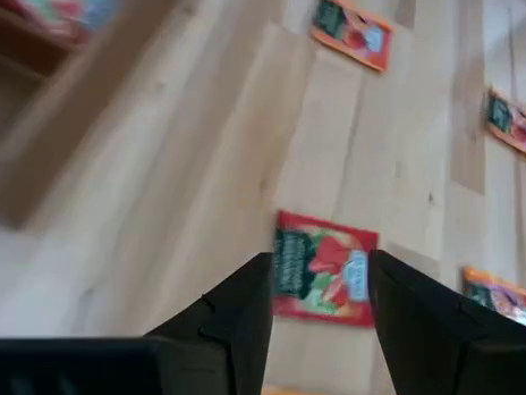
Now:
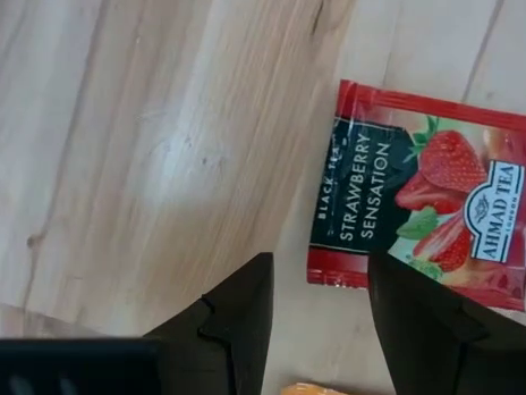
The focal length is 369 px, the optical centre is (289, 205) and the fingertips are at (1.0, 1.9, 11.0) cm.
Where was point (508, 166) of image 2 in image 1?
[358, 252]
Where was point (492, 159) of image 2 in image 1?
[351, 248]
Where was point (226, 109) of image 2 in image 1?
[217, 223]
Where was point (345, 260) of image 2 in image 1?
[288, 300]
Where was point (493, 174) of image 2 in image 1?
[352, 255]
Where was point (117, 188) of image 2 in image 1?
[150, 262]
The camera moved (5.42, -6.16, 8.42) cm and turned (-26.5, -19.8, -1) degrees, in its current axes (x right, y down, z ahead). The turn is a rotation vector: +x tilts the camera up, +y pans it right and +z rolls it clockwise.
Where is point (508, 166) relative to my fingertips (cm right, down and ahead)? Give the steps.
Same point in image 1: (358, 252)
Lens distortion: small
With the camera's turn undone = (358, 252) rotated by (26.5, 19.8, 1) degrees = (517, 71)
Shift in y = 71 - 166 = -95 px
Pixels from centre = 71 - 205 = -134 px
Depth = (focal length · move down - pixels from centre · move ahead) / shift = (369 · (-6.16) - (-134) · 8.42) / (-95) = (-2273.04 - (-1128.28)) / (-95) = -1144.76 / (-95) = 12.1 cm
Right of the camera = (x - centre x) · depth / focal length = (508 - 289) · 12.1 / 369 = 7.2 cm
Down from the camera = (y - centre y) · depth / focal length = (166 - 205) · 12.1 / 369 = -1.3 cm
From the fingertips = (right, down, depth) - fingertips = (7.2, -1.3, 12.1) - (1.0, 1.9, 11.0) = (6.2, -3.2, 1.1) cm
If I closed now, would that point be between the fingertips? no
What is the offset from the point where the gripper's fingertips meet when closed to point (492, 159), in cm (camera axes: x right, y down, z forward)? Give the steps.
Same point in image 1: (351, 248)
Lens distortion: small
With the camera's turn undone = (351, 248) rotated by (26.5, 19.8, 1) degrees = (508, 66)
Shift in y = 66 - 159 = -93 px
Pixels from centre = 66 - 205 = -139 px
Depth = (focal length · move down - pixels from centre · move ahead) / shift = (369 · (-6.16) - (-139) · 8.42) / (-93) = (-2273.04 - (-1170.38)) / (-93) = -1102.66 / (-93) = 11.9 cm
Right of the camera = (x - centre x) · depth / focal length = (492 - 289) · 11.9 / 369 = 6.5 cm
Down from the camera = (y - centre y) · depth / focal length = (159 - 205) · 11.9 / 369 = -1.5 cm
From the fingertips = (right, down, depth) - fingertips = (6.5, -1.5, 11.9) - (1.0, 1.9, 11.0) = (5.5, -3.4, 0.9) cm
If I closed now, would that point be between the fingertips? no
